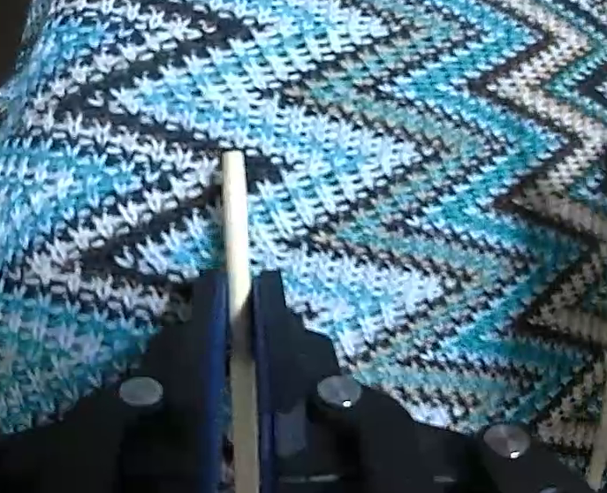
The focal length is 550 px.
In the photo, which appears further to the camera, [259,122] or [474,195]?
[474,195]

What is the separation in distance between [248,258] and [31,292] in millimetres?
53

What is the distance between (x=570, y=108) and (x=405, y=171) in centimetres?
8.3

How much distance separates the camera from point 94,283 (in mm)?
119

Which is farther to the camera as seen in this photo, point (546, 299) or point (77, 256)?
point (546, 299)

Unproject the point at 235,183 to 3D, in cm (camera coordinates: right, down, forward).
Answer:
(-1.6, -1.5, 12.7)

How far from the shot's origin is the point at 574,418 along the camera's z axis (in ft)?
0.567

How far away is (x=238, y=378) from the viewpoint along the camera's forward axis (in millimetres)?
126

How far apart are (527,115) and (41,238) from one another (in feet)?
0.512

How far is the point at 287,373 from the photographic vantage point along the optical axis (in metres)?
0.091

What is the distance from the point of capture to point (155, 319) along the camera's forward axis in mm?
123

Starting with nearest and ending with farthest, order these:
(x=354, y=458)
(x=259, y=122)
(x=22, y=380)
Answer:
(x=354, y=458) → (x=22, y=380) → (x=259, y=122)

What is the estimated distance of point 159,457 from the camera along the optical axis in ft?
0.246

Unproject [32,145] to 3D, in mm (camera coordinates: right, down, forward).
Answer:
(-67, -23, 121)

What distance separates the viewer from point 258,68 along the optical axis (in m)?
0.138

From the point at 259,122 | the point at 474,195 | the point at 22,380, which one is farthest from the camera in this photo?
the point at 474,195

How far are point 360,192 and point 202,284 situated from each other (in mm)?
52

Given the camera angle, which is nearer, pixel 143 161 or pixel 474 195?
pixel 143 161

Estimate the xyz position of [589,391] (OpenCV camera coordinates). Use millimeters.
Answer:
(106, 58, 177)

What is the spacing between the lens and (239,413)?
126mm

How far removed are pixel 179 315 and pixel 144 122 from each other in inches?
1.88

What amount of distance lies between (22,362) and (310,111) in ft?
0.320

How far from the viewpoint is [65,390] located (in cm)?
11.3
